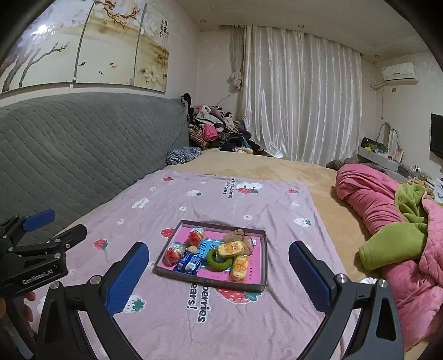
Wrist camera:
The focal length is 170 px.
* **the blue snack packet at (x=190, y=262) distance from viewpoint:** 43.4 cm.
* **the blue snack packet at (x=190, y=262) ↔ the pink floor at (x=254, y=265) distance:** 18.8 cm.
* **sensor-to-pink floor at (x=254, y=265) distance:** 46.3 cm.
* **the brown plush at (x=235, y=235) depth:** 51.5 cm.
* **the spot at pixel (x=357, y=148) distance to camera:** 225.0 cm.
* **true distance the spot at pixel (x=307, y=71) to the brown plush at (x=235, y=235):** 283.1 cm.
